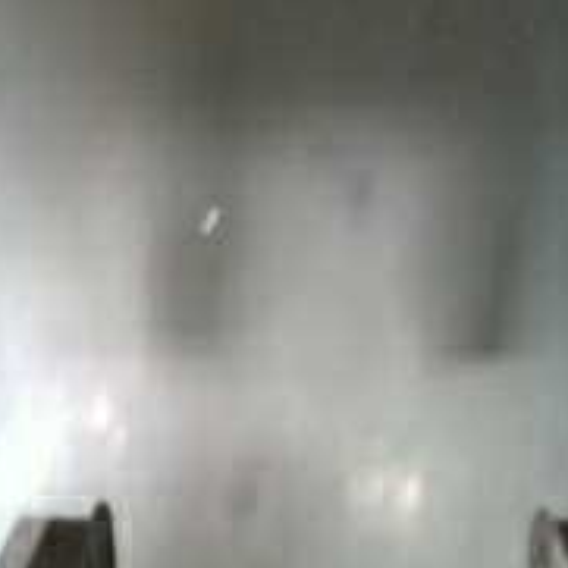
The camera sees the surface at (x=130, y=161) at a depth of 0.09 m.
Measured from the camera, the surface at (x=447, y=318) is 0.10 m away.
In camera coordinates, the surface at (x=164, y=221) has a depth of 0.10 m.
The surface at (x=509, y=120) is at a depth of 0.09 m.
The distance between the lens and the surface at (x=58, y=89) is 0.09 m.
